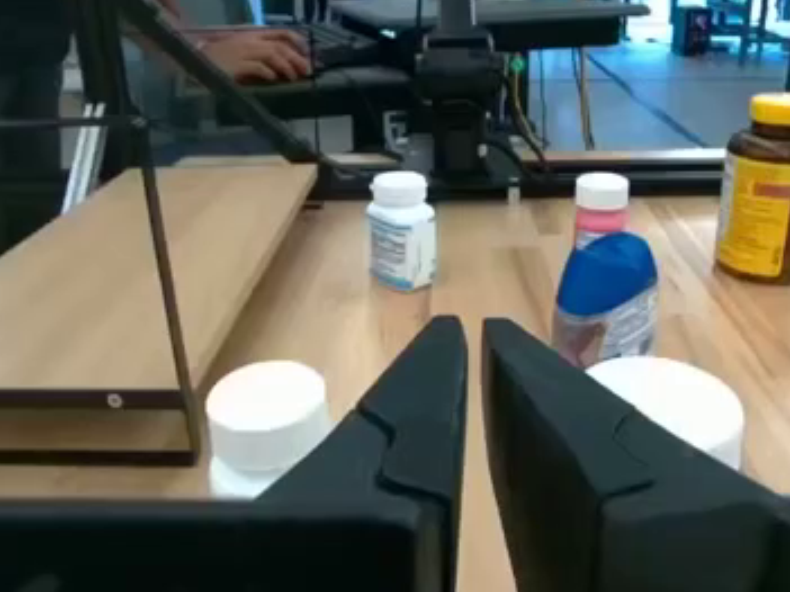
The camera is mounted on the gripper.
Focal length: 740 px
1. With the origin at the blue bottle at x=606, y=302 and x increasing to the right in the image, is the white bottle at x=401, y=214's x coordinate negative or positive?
Negative
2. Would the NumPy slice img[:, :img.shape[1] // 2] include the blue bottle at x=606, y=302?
No
